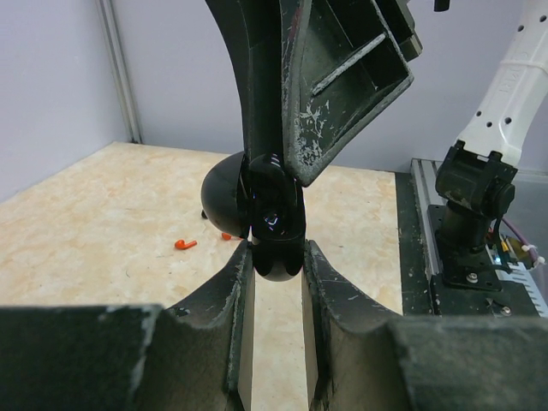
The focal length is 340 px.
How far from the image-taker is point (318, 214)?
58.1 cm

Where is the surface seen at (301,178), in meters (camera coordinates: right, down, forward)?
(0.008, -0.009, 0.114)

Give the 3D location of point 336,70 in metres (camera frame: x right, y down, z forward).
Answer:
(0.023, -0.053, 0.131)

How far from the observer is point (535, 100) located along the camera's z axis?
0.38 meters

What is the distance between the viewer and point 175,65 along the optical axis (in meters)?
0.80

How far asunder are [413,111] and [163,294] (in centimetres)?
61.4

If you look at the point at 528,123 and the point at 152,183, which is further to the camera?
the point at 152,183

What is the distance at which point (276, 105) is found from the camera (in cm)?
12.9

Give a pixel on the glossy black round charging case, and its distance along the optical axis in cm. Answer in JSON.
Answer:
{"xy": [276, 229], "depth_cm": 12.2}

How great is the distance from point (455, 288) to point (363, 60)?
14.90 inches

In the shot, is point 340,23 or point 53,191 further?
point 53,191

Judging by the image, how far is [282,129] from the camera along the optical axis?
0.410 feet

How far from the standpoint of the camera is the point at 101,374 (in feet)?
0.10

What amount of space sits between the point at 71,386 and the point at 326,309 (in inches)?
2.47

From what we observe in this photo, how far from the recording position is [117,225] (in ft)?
1.81

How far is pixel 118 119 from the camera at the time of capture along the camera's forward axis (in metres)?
0.87

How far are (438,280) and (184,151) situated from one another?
626 millimetres

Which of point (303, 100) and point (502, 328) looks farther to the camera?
point (303, 100)
